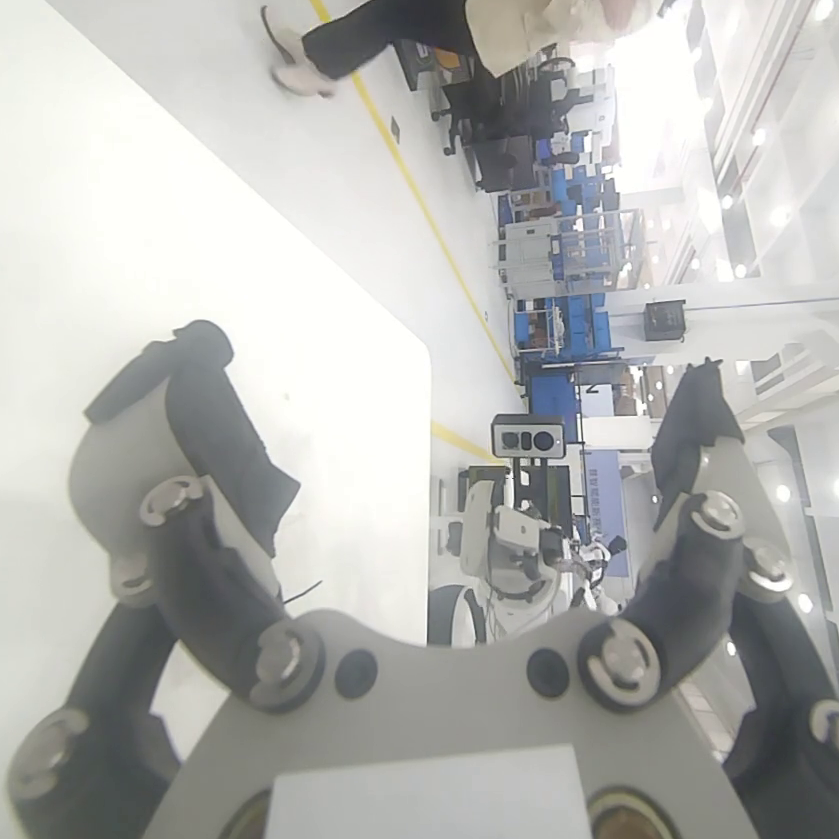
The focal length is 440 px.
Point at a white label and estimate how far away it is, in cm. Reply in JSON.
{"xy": [416, 815], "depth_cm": 5.4}
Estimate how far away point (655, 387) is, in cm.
722.0
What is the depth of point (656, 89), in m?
6.147
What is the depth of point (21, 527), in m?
0.235
